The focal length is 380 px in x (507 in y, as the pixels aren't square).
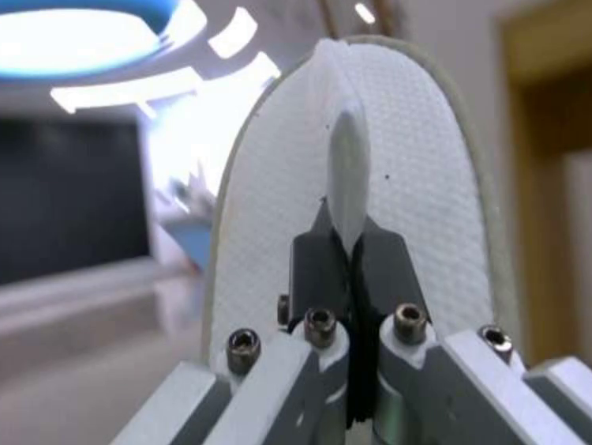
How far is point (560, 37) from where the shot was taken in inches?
25.83

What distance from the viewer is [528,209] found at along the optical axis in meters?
0.703

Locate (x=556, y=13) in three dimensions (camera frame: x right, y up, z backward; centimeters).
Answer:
(46.0, 27.7, -65.8)

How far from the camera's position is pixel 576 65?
66.6 centimetres

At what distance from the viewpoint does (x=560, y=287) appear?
2.461ft

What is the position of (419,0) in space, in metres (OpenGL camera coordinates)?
(0.506, 0.682, -1.547)

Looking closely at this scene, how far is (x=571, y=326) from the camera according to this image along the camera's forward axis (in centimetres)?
79.0

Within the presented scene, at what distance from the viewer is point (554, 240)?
29.63 inches

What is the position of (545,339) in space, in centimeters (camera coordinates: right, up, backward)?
(46.9, -16.5, -70.1)

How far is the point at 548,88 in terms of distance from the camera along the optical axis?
0.731 metres

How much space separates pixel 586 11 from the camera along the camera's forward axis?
2.059 ft

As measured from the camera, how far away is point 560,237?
78.8cm
